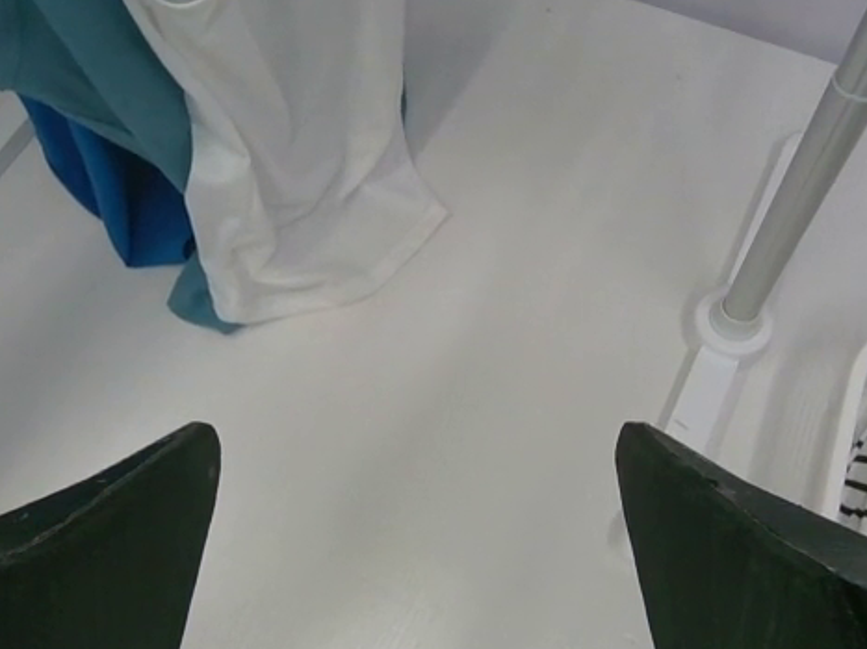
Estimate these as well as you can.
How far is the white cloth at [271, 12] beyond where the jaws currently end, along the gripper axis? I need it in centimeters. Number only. 33.5
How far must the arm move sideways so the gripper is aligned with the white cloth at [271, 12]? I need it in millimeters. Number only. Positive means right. -89
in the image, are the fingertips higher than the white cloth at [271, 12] no
